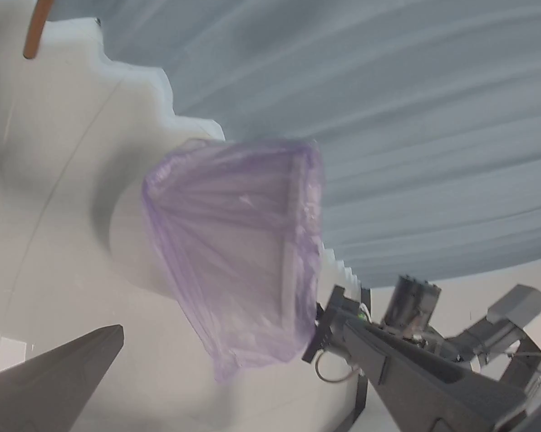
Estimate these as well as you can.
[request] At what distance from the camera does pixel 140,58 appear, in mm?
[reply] 403 mm
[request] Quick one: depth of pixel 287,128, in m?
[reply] 0.582 m
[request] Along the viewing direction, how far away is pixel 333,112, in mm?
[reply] 525 mm
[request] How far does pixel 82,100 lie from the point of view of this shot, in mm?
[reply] 337 mm
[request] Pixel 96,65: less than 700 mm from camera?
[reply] Yes
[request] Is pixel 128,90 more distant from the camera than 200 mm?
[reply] Yes
